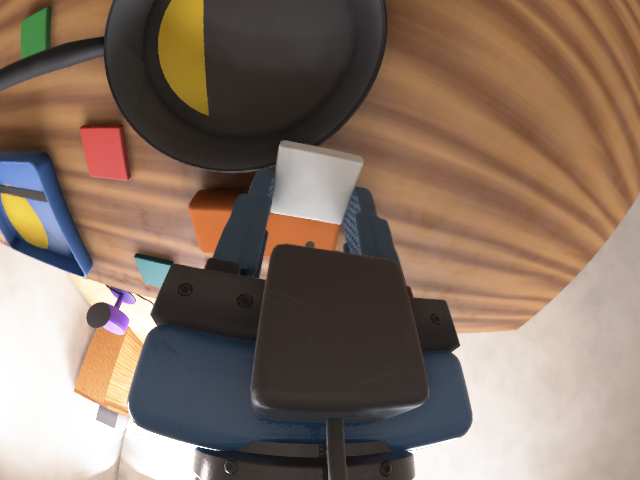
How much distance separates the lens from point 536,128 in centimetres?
16.0

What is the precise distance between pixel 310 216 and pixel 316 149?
0.04 metres

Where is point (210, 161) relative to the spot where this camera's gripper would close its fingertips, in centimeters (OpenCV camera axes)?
(-7.1, -2.8, 0.6)

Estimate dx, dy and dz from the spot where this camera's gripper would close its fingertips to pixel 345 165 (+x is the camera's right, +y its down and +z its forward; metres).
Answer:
(0.020, -0.015, -0.018)

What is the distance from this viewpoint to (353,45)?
13.1 centimetres

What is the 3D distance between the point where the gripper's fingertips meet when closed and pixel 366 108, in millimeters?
80

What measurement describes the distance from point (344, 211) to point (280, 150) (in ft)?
0.18

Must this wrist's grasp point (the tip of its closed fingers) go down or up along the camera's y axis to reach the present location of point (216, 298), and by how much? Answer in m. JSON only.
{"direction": "down", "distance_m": 0.043}

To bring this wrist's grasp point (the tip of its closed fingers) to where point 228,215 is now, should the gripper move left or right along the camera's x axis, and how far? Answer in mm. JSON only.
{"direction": "left", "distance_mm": 69}

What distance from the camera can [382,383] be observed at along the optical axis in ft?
0.12

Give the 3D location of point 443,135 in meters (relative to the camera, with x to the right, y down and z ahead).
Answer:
(0.099, -0.084, 0.177)

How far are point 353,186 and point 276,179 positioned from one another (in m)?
0.04

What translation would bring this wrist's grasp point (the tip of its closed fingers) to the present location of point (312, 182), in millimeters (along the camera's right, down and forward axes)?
(1, -7, -10)

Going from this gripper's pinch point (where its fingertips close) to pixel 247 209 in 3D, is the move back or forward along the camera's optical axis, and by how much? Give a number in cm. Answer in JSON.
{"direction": "back", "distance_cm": 4.6}

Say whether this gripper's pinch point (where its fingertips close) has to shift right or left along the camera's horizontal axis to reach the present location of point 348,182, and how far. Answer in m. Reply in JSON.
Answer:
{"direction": "right", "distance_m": 0.022}

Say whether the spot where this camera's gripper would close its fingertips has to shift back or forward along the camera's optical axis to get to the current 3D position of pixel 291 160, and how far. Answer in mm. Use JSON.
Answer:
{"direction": "back", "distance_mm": 20}

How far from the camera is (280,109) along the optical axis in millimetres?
162

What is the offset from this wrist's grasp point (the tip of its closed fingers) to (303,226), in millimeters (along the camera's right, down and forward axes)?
(-8, 16, 50)

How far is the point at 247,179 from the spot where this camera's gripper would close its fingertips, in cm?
7.9

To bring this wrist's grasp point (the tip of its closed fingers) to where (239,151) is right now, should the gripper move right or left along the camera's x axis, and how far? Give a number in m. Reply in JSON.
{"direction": "left", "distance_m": 0.052}
